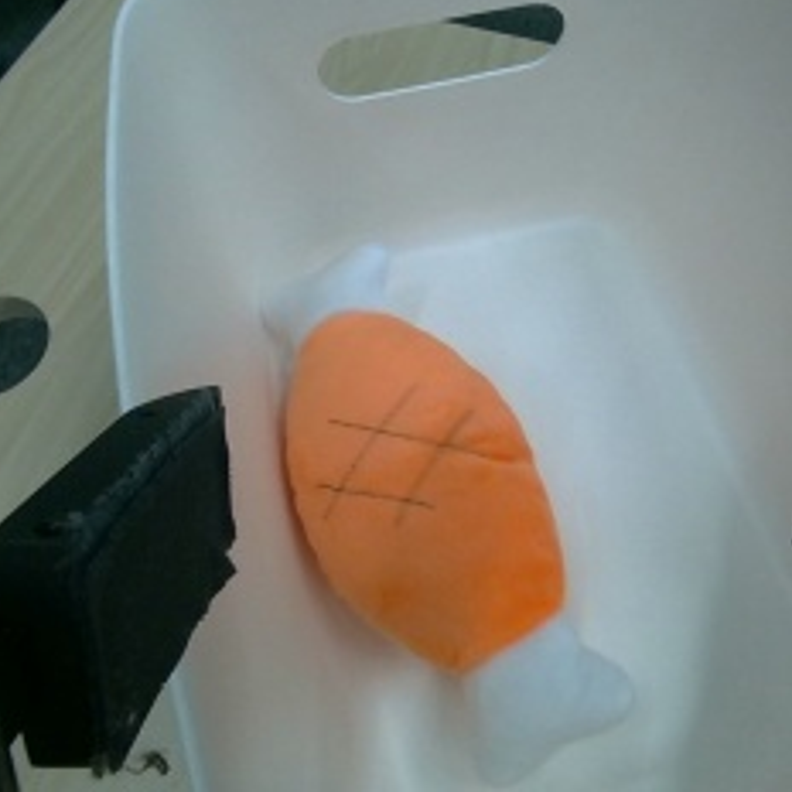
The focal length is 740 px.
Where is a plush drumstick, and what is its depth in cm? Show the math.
Pixel: (421, 506)
Edges: (327, 569), (534, 465)
Span in pixels = sqrt((534 - 327)^2 + (569 - 465)^2) = 232 px
True span ≈ 6.9 cm
Depth = focal length * true span / span in pixels = 740 * 6.9 / 232 = 22.0 cm
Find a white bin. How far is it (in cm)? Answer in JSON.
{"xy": [715, 220], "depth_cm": 27.8}
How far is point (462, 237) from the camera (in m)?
0.317
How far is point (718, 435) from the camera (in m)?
0.283
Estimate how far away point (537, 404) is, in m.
0.290
